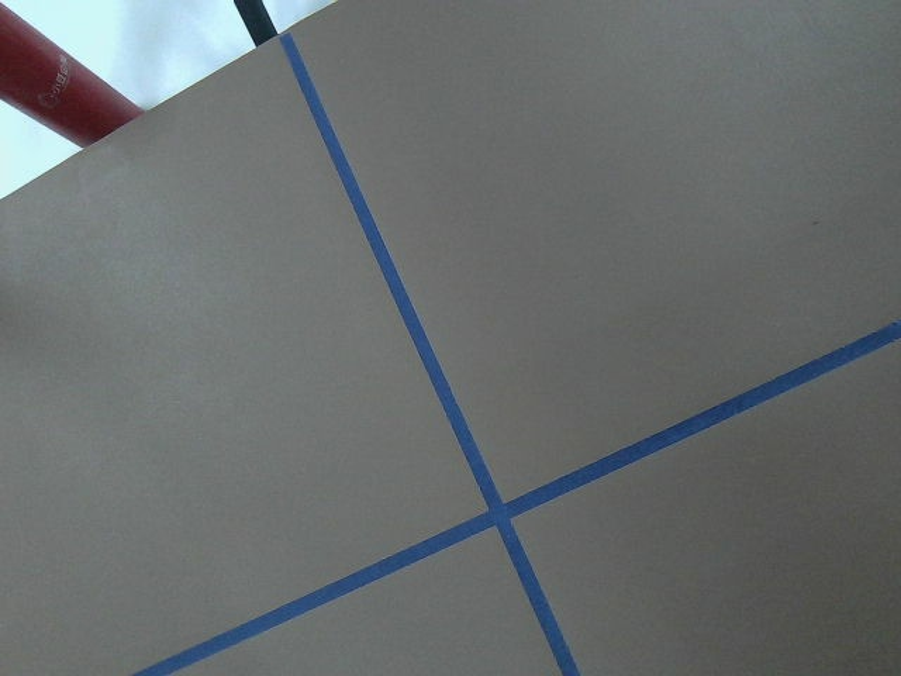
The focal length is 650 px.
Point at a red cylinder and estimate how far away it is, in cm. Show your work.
Pixel: (62, 92)
Edge pixels: (28, 114), (72, 56)
Apparent size = √((72 - 28)² + (114 - 56)²) = 73 px
True size ≈ 6.2 cm
Distance = focal length × true size / apparent size = 650 × 6.2 / 73 = 55.2 cm
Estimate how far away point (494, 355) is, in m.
0.44
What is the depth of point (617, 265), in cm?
43.0
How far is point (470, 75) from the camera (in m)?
0.47
